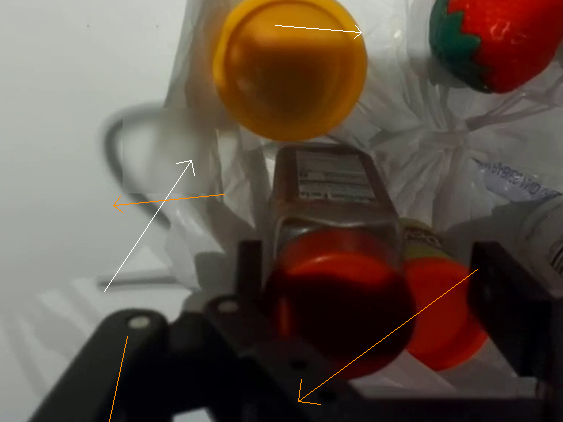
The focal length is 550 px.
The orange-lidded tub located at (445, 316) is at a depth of 211 mm.
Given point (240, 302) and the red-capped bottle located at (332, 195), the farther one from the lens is the red-capped bottle located at (332, 195).
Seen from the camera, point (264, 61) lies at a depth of 181 mm.
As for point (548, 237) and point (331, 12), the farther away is point (548, 237).
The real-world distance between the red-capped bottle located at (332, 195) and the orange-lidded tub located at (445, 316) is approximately 69 mm.
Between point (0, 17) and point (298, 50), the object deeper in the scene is point (0, 17).
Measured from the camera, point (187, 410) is 119 mm away.
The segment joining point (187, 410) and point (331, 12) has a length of 123 mm.
